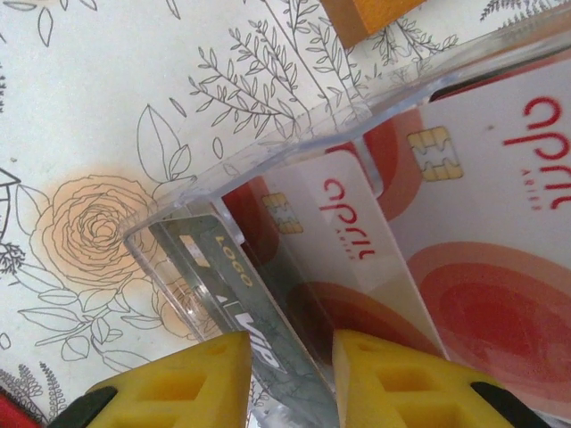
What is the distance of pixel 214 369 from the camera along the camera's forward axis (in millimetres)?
70

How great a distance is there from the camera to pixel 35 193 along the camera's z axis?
0.11 metres

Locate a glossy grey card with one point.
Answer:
[223, 267]

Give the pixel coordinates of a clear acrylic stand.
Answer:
(294, 143)

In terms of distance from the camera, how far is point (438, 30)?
148mm

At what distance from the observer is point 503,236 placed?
60 mm

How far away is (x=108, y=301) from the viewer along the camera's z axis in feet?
0.39

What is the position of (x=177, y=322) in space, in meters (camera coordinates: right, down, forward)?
(-0.041, 0.040, 0.129)

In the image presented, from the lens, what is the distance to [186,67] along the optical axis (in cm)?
11.8

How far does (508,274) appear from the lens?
6.4 centimetres

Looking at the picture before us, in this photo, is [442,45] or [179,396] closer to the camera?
[179,396]

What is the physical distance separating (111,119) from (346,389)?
0.10 metres

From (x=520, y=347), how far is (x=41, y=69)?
0.479 feet

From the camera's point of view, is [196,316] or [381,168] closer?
[381,168]

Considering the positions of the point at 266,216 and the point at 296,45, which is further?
the point at 296,45

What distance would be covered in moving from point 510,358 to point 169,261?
0.343ft

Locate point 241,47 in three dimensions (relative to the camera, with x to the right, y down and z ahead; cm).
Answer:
(-1.7, -5.9, 12.2)

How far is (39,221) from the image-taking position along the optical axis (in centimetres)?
11.0

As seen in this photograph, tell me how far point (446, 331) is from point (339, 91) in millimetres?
95
